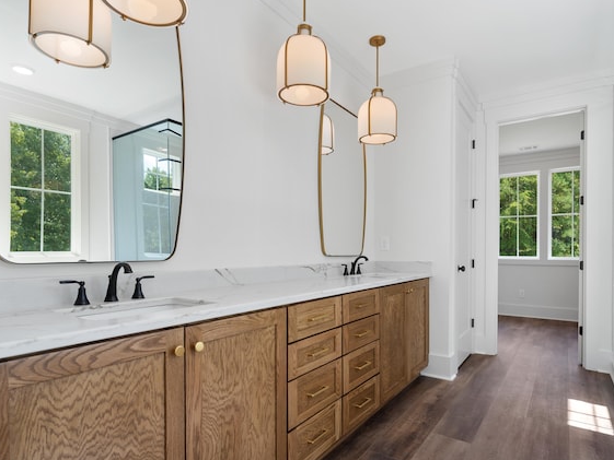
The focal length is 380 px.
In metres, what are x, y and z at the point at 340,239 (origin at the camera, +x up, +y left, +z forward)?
(-0.08, -0.27, 2.97)

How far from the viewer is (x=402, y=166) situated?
336 centimetres

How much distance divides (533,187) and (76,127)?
6191mm

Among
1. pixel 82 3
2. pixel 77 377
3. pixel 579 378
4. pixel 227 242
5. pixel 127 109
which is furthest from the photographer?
pixel 579 378

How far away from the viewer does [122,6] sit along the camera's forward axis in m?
1.30

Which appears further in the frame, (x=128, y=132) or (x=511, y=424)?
(x=511, y=424)

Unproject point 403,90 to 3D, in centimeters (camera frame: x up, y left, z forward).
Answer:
(124, -86, 337)

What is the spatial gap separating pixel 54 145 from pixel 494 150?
3724 millimetres

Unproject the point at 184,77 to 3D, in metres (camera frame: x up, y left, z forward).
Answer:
(0.72, 0.58, 1.84)

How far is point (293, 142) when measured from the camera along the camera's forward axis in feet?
8.30

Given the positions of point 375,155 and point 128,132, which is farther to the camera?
point 375,155

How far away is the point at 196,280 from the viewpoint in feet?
6.04

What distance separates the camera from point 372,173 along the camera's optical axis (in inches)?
138

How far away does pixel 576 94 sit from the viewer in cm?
339

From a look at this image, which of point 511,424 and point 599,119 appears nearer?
point 511,424

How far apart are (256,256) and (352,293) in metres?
0.59

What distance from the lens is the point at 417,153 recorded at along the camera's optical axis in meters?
3.27

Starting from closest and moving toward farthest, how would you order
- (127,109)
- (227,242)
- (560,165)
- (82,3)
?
(82,3)
(127,109)
(227,242)
(560,165)

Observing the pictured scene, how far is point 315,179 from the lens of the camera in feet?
8.94

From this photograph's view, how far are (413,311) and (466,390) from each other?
72 cm

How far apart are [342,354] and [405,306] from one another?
89cm

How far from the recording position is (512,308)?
583 centimetres

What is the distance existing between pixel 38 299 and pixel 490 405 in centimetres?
263
